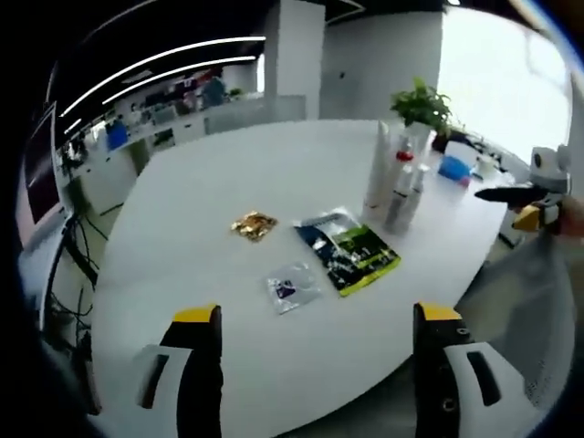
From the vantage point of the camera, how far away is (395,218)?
0.990 ft

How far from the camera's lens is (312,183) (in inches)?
17.76

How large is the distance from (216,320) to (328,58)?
147.60 inches

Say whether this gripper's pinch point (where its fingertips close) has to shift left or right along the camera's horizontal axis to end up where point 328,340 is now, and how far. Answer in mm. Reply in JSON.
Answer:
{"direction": "right", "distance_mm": 22}

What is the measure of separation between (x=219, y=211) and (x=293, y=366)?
313mm

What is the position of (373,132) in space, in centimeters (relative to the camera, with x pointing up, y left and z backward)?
(50.9, -34.7, -94.8)

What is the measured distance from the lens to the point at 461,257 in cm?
28.1

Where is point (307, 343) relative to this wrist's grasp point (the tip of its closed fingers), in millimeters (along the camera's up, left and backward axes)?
(-82, 2, -62)

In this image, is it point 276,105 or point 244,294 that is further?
point 276,105

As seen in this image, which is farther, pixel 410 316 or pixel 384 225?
pixel 384 225

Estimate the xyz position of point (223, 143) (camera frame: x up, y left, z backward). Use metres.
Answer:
(0.352, 0.382, -0.727)

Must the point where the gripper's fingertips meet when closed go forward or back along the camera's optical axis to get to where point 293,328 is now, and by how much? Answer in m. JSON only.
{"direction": "forward", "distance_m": 0.076}

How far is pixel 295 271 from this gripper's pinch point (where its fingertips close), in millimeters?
140

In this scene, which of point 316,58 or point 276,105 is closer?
point 276,105

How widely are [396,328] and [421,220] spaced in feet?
0.814

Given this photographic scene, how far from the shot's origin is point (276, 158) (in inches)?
22.50

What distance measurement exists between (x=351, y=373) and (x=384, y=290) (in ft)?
0.398

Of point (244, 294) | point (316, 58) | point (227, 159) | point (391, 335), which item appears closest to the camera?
point (391, 335)

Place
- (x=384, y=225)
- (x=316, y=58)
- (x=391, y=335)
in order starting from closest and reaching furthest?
(x=391, y=335) → (x=384, y=225) → (x=316, y=58)

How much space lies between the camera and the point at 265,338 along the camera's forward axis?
0.188m

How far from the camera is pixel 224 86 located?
2.757 meters

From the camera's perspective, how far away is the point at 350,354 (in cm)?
17.6

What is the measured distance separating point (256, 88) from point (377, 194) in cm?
547.1

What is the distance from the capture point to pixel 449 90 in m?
1.386

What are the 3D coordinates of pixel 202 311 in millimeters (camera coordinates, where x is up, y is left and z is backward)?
(-49, 62, -89)

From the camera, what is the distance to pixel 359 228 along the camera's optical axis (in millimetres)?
327

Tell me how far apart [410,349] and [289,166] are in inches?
19.73
